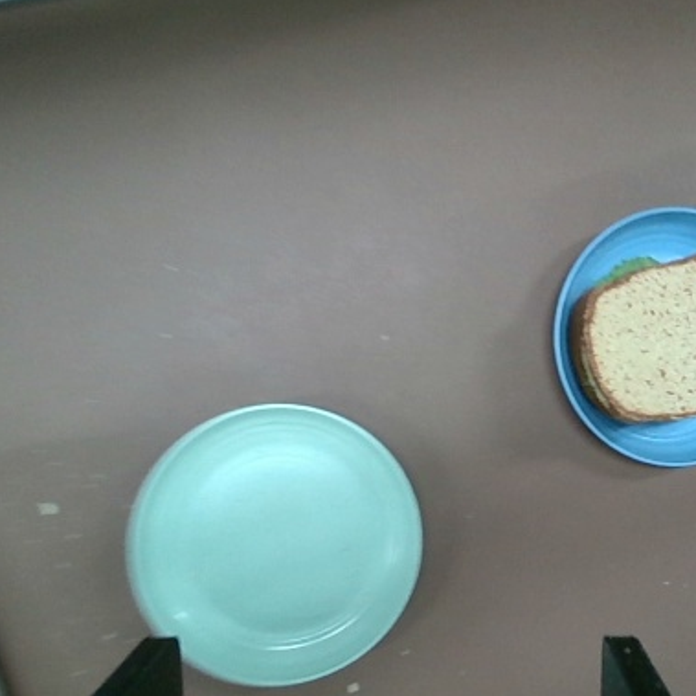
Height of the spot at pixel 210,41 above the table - 0 mm
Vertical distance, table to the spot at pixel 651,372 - 66 mm
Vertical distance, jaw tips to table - 367 mm
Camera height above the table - 530 mm
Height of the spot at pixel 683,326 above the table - 64 mm
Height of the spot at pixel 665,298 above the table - 61 mm
